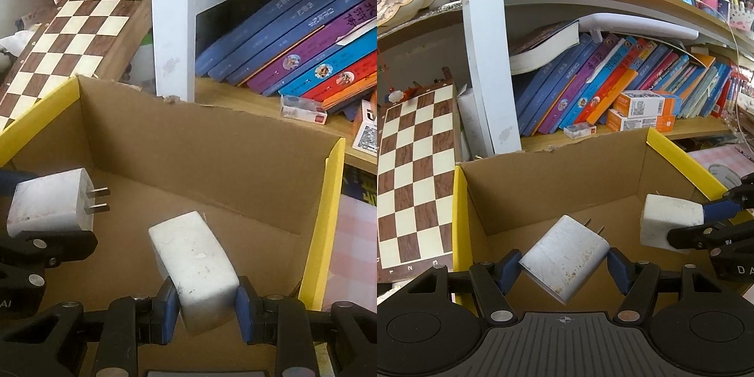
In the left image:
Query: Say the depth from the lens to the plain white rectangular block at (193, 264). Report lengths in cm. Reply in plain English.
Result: I'd estimate 13.3 cm.
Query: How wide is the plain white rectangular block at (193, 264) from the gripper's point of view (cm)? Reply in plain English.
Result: It measures about 2.6 cm.
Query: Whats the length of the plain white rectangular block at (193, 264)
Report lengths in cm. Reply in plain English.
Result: Roughly 5.6 cm at its longest.
